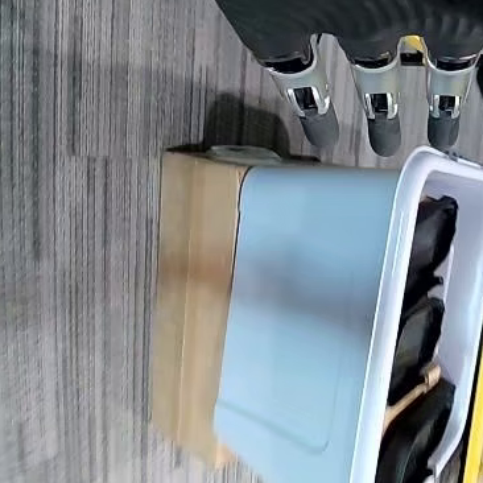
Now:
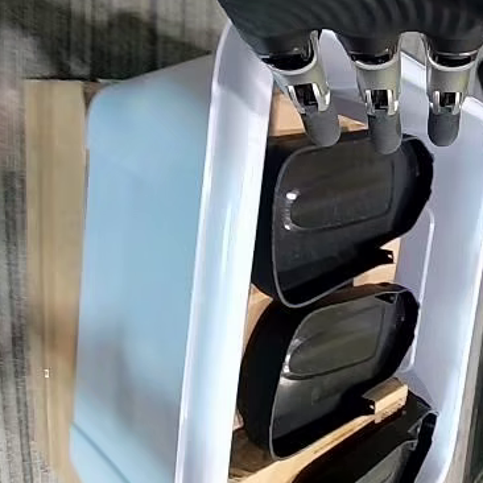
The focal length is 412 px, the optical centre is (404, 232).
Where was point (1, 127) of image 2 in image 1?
[147, 187]
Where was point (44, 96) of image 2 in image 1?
[187, 168]
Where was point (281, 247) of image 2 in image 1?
hidden
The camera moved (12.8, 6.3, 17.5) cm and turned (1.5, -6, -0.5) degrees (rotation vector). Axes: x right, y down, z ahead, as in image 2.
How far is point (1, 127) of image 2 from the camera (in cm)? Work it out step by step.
In image 1: (147, 187)
Lens distortion: small
Corrected for the turn = (147, 187) rotated by (-1.5, 6, 0.5) degrees = (204, 198)
Shift in x = 204 - 1 = 203 px
Pixels from centre = 204 - 404 = -200 px
Depth = (focal length * move right - pixels from centre * move ahead) / shift = (412 * 12.8 - (-200) * 17.5) / 203 = (5273.6 - (-3500)) / 203 = 8773.6 / 203 = 43.2 cm
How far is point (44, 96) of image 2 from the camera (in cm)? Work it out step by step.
In image 1: (187, 168)
Lens distortion: small
Corrected for the turn = (187, 168) rotated by (-1.5, 6, 0.5) degrees = (241, 180)
Shift in x = 241 - 44 = 197 px
Pixels from centre = 241 - 404 = -163 px
Depth = (focal length * move right - pixels from centre * move ahead) / shift = (412 * 12.8 - (-163) * 17.5) / 197 = (5273.6 - (-2852.5)) / 197 = 8126.1 / 197 = 41.2 cm
